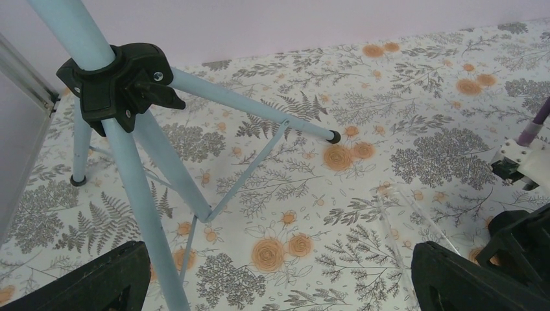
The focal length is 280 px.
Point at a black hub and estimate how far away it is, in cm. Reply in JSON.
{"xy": [113, 81], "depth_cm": 14.7}
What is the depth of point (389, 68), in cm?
52.2
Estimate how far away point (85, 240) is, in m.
0.37
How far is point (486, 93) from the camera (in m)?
0.47
